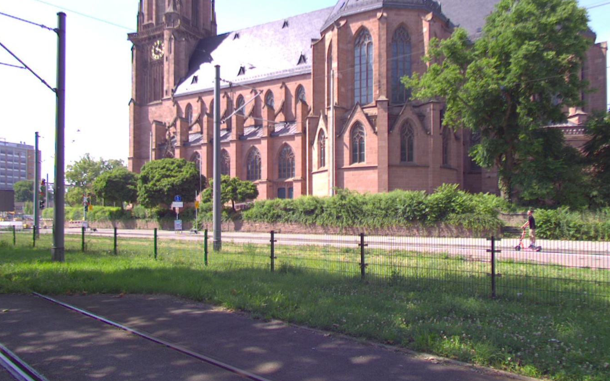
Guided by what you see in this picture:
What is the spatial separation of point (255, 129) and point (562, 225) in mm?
45147

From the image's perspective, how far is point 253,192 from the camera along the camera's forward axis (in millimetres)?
44070

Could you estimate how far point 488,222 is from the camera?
96.6 feet

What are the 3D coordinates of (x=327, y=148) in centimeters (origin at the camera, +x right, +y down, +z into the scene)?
(216, -392, 4353)

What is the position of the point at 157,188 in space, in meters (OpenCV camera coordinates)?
(-15.89, -0.28, 48.22)

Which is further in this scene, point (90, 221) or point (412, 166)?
point (90, 221)

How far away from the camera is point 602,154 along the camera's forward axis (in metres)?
34.1

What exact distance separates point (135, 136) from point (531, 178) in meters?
64.5

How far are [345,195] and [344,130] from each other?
881cm

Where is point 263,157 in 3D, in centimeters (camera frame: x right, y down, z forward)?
(-543, -411, 5848)

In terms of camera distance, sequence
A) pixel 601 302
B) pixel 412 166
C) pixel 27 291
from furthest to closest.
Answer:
pixel 412 166, pixel 27 291, pixel 601 302

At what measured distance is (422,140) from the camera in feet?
137

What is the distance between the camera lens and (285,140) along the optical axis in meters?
58.6

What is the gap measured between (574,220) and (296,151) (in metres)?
34.1

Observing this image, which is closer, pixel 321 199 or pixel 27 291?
pixel 27 291

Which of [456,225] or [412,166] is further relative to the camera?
[412,166]

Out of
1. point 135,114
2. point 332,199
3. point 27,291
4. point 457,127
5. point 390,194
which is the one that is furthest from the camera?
point 135,114

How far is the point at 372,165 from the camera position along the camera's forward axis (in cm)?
4156

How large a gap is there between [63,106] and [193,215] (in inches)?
1395

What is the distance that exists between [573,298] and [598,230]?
23.2m

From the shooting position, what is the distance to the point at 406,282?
9.83 metres

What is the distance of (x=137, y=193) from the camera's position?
57.7 meters

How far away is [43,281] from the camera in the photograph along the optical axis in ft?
31.3
